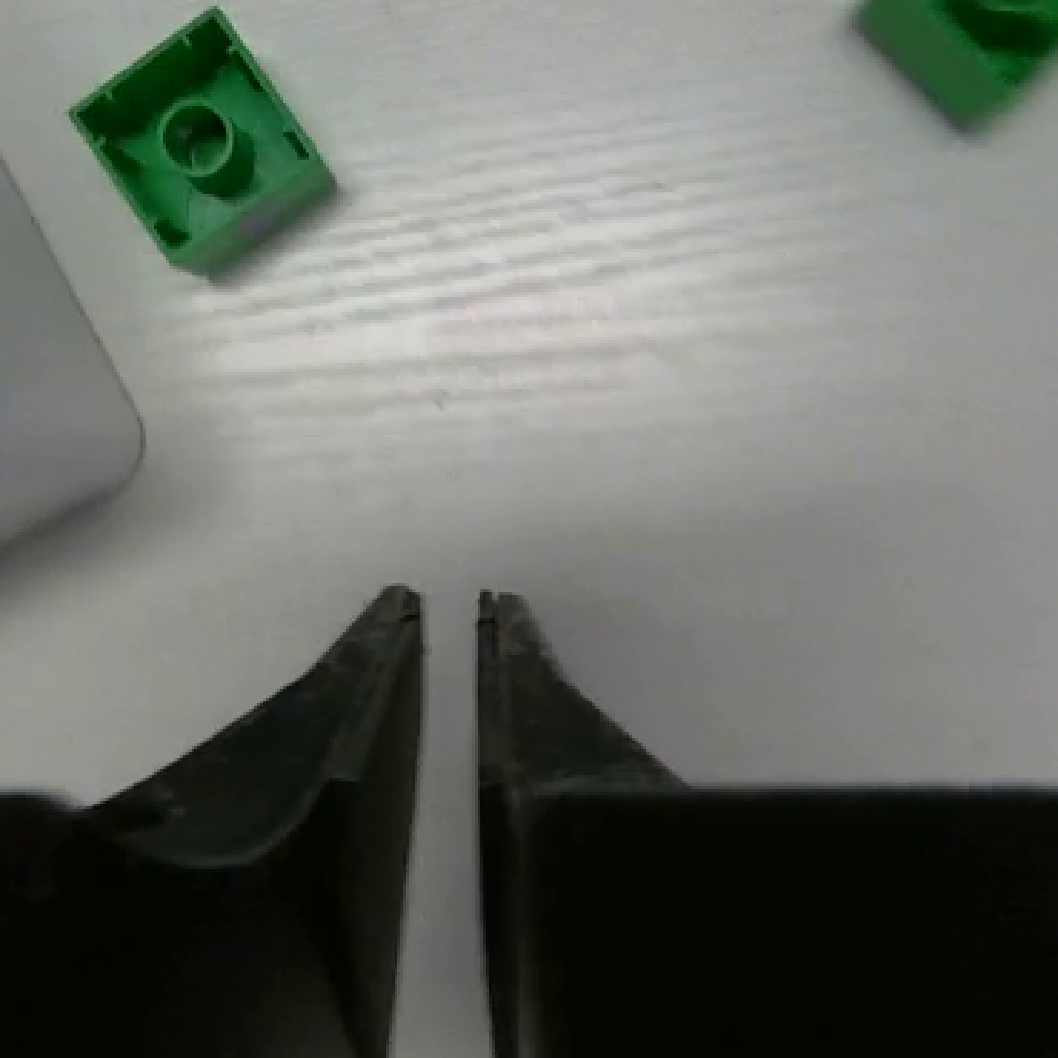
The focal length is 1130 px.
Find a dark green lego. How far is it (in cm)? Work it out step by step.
Pixel: (210, 158)
Edges: (140, 58), (266, 239)
Size in the image = sqrt((266 - 140)**2 + (239 - 58)**2) = 221 px
Actual size ~ 3.6 cm
Depth = focal length * actual size / size in the image = 1130 * 3.6 / 221 = 18.4 cm
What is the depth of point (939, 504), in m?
0.21
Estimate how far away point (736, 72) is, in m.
0.21
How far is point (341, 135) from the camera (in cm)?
21.2
